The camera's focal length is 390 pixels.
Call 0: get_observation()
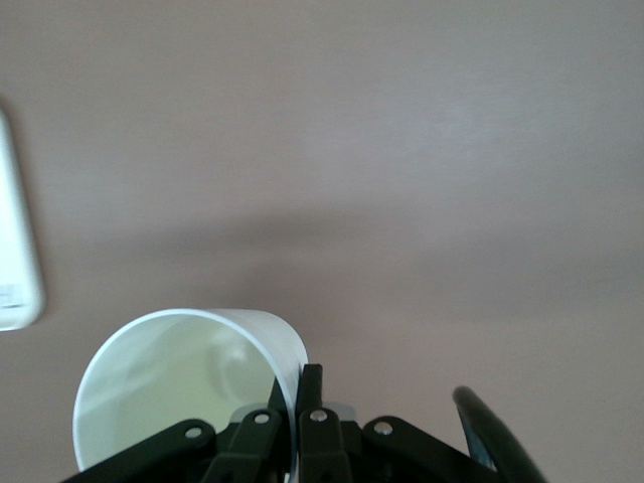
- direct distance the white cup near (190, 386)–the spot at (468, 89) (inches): 11.3
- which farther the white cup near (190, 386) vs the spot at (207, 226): spot at (207, 226)
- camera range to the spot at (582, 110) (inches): 11.9
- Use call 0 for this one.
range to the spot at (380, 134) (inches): 12.5
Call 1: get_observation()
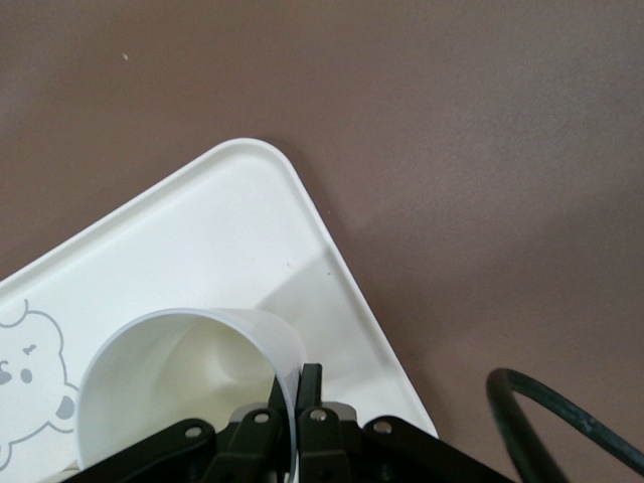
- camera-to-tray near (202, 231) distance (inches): 9.1
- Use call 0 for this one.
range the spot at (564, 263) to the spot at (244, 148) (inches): 11.2
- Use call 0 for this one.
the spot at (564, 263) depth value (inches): 12.6
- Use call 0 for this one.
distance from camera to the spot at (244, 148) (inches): 12.9
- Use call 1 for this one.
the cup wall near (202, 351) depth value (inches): 8.3
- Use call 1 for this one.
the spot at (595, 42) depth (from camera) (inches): 8.1
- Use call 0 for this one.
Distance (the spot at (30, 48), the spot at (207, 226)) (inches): 8.3
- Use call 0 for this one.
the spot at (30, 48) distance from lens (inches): 12.9
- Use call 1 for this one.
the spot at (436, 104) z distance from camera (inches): 8.5
